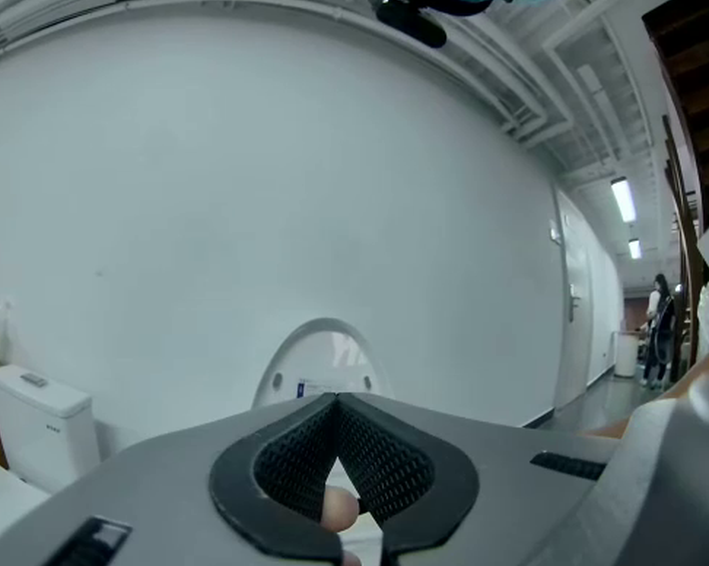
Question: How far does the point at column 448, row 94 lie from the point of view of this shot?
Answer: about 1.108 m

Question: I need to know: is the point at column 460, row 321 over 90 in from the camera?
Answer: no

